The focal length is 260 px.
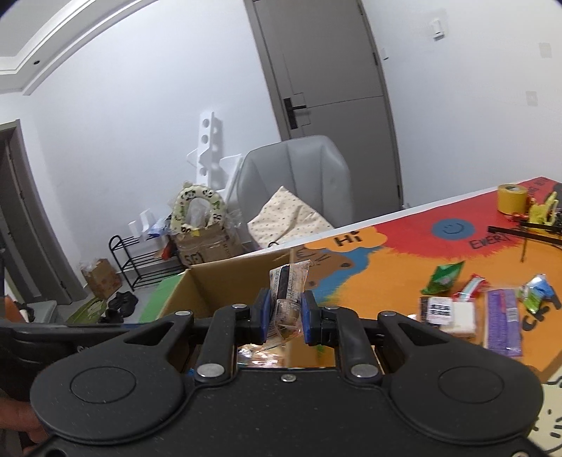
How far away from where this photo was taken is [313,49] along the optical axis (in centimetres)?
156.7

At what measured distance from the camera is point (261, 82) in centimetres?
165.7

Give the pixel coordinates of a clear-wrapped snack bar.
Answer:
[288, 292]

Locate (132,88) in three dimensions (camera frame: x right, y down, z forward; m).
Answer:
(-1.222, -1.123, 1.567)

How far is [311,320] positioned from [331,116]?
1925 mm

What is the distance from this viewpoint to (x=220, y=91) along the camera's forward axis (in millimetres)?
1662

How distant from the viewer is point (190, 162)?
5.780ft

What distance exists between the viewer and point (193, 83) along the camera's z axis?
161.5 centimetres

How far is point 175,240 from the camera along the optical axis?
68.49 inches

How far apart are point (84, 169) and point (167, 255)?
1.14m

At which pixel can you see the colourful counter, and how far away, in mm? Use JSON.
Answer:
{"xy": [386, 274], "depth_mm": 392}

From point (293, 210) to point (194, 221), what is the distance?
957 mm

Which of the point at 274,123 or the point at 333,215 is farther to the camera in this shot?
the point at 274,123

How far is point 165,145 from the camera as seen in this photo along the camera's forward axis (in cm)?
178.2

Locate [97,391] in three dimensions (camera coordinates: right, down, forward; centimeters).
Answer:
(-4.3, 3.6, 3.9)

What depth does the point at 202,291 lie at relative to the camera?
362 mm

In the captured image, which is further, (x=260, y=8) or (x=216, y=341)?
(x=260, y=8)

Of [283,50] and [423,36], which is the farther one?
[283,50]

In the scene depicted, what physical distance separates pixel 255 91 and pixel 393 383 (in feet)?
6.41
